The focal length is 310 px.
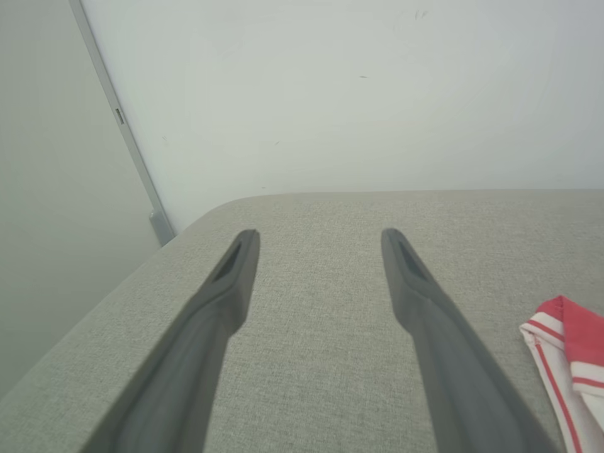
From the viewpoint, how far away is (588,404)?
0.165 metres

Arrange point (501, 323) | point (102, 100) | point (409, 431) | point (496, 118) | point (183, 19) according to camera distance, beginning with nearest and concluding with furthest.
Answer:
1. point (409, 431)
2. point (501, 323)
3. point (496, 118)
4. point (183, 19)
5. point (102, 100)

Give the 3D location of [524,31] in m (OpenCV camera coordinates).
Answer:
(0.372, -0.328, 0.459)

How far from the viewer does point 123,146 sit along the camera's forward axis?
2.667 ft

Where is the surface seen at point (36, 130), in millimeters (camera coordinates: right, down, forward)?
(-523, -190, 631)

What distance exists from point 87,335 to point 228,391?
200 mm

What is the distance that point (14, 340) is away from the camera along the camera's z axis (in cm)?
61.9

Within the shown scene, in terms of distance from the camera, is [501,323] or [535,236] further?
[535,236]

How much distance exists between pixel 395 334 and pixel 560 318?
12.5 cm

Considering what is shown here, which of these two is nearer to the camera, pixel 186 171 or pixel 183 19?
pixel 183 19

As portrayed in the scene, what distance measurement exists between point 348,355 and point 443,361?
7.53 inches

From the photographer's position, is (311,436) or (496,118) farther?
(496,118)

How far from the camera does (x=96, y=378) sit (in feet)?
0.922

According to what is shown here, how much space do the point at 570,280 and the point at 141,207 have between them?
0.937 metres

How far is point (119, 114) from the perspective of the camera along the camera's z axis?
2.595 ft

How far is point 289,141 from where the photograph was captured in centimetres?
70.7

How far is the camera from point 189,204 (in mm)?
910

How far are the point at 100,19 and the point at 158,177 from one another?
15.23 inches

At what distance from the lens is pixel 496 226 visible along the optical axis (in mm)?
334

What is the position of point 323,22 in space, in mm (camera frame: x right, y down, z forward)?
(39, -384, 558)

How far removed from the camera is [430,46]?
51.9 centimetres

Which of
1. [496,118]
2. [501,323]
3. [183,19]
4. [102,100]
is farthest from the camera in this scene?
[102,100]

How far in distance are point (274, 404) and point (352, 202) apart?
1.014 feet
